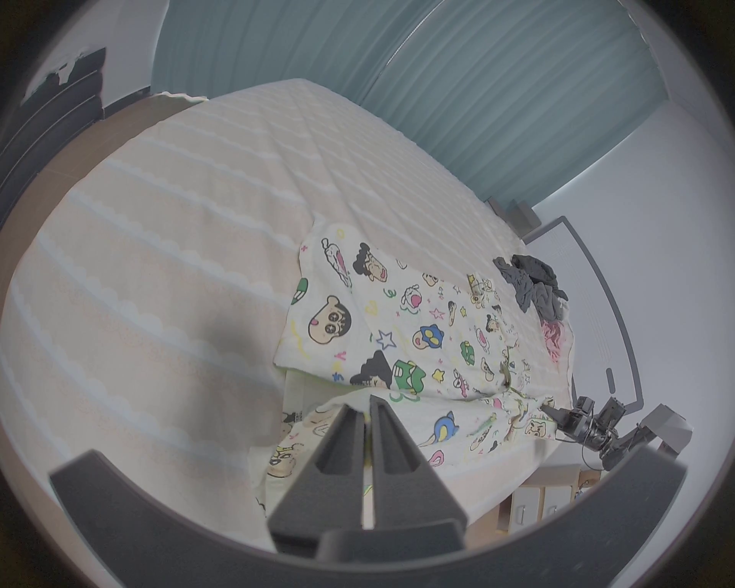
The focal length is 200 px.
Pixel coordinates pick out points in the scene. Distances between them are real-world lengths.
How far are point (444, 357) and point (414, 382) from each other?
0.07 m

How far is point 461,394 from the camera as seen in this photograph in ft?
0.84

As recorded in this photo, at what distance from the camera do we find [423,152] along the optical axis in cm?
90.1

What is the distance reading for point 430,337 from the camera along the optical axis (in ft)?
0.92

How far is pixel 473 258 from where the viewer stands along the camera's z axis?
0.55 metres

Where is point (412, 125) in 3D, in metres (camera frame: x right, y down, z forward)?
(0.301, -1.112, 1.042)

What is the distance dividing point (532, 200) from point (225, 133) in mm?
2232

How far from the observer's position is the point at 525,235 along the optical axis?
1.46 meters

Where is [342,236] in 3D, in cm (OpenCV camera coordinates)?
(-3.1, -7.3, 24.3)

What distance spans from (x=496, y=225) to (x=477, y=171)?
1.982ft

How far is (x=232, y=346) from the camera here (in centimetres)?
15.3

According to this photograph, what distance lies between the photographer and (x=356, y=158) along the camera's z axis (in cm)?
44.1

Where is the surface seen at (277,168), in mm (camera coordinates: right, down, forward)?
(-146, -206, 274)

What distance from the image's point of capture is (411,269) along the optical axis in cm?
32.6

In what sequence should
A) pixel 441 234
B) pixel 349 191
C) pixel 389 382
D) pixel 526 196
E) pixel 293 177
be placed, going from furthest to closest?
pixel 526 196 → pixel 441 234 → pixel 349 191 → pixel 293 177 → pixel 389 382

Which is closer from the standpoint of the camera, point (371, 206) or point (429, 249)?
point (371, 206)

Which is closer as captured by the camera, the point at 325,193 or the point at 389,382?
the point at 389,382

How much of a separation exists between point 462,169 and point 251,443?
178.5cm

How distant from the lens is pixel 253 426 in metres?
0.13

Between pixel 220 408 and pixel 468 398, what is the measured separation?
12.63 inches

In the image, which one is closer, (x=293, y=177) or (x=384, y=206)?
(x=293, y=177)

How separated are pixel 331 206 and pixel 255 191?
118 mm

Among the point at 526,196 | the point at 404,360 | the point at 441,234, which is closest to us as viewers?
the point at 404,360
